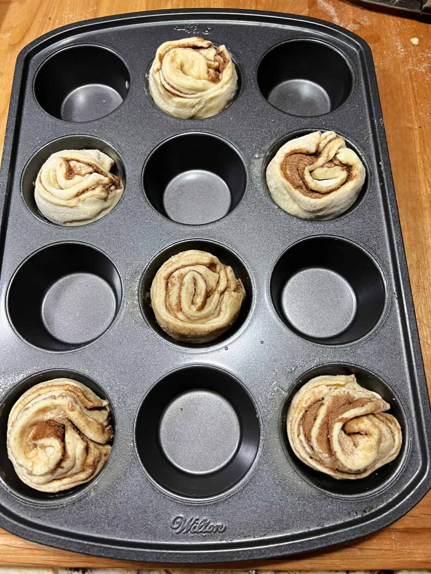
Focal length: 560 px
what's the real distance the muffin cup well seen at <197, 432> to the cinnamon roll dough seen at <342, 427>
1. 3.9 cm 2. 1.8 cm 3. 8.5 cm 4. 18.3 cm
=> 3. 8.5 cm
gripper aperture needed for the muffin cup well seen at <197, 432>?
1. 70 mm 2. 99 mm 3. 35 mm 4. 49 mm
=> 1. 70 mm
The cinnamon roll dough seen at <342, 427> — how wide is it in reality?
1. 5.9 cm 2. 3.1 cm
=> 1. 5.9 cm
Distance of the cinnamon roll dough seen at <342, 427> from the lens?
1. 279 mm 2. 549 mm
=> 1. 279 mm
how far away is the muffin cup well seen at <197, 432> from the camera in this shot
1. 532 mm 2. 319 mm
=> 2. 319 mm
